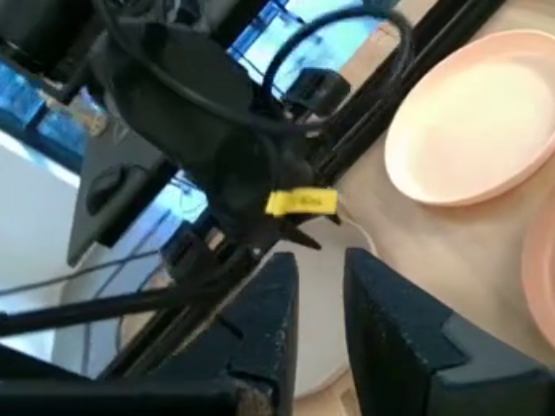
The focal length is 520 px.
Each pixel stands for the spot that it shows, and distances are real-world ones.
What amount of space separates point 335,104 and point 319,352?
0.803 ft

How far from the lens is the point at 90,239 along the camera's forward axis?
3.164ft

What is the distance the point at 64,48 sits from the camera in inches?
11.40

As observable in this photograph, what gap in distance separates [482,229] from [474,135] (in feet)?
0.340

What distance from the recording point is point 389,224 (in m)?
0.504

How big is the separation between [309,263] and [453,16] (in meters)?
0.321

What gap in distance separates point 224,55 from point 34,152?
3.389 m

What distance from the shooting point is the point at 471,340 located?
0.068 meters

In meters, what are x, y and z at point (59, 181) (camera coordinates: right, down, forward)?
(-1.421, -0.175, 3.355)

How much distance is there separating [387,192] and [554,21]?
0.729 feet

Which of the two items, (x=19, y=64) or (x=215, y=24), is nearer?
(x=19, y=64)

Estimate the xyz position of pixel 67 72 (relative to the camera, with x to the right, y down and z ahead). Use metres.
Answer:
(-0.118, -0.076, 0.287)

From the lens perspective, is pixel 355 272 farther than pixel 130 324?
No

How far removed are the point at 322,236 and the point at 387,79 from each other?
0.658 feet

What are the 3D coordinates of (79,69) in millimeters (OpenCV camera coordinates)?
(-110, -77, 283)

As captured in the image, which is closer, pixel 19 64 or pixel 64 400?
pixel 64 400

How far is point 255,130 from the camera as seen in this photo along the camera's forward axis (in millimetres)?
277

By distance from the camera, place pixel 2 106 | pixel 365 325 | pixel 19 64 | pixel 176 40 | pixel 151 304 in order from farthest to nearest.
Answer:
1. pixel 2 106
2. pixel 151 304
3. pixel 19 64
4. pixel 176 40
5. pixel 365 325

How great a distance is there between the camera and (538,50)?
467 millimetres

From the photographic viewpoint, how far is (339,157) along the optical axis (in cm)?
59.6

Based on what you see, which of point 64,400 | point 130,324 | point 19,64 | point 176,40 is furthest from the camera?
point 130,324

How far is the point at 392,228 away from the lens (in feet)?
1.633

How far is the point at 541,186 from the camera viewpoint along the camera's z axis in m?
0.404
